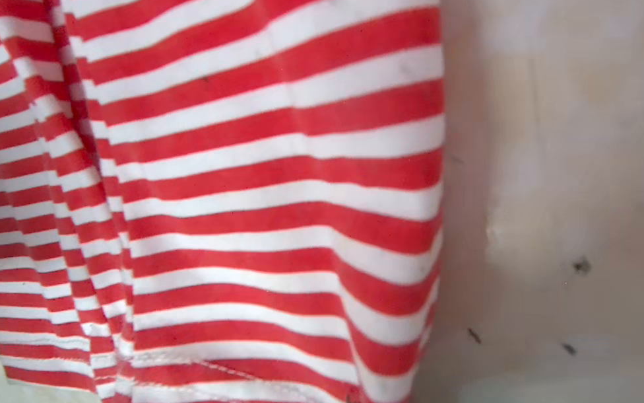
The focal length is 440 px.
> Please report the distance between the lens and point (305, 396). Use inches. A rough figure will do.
Looks like 5 inches.
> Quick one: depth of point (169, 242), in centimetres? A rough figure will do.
Roughly 12 centimetres from the viewpoint.
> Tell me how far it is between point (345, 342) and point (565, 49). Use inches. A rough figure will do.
It's about 3 inches.
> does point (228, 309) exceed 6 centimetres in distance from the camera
yes
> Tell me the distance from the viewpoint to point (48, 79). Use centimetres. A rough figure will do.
About 13 centimetres.
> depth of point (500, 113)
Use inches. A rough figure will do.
I'd say 3 inches.
